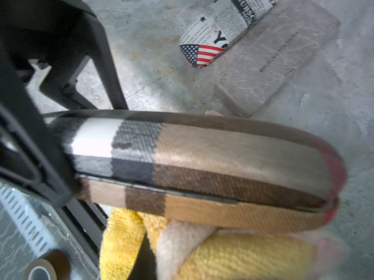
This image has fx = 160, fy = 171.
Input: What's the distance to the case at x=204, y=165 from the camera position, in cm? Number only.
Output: 5.4
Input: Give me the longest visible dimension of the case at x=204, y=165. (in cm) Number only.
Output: 10.4
